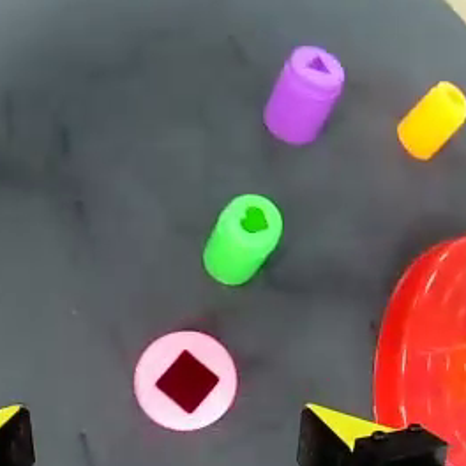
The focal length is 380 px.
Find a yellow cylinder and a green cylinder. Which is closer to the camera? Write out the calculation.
Yellow cylinder: pixel (440, 112), depth ≈ 16.9 cm
Green cylinder: pixel (244, 239), depth ≈ 13.6 cm
Depths: 13.6 < 16.9
Closer: green cylinder
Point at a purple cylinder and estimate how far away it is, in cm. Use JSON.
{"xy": [311, 82], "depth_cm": 15.8}
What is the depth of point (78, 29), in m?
0.224
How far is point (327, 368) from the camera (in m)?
0.177
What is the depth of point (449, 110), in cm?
16.3
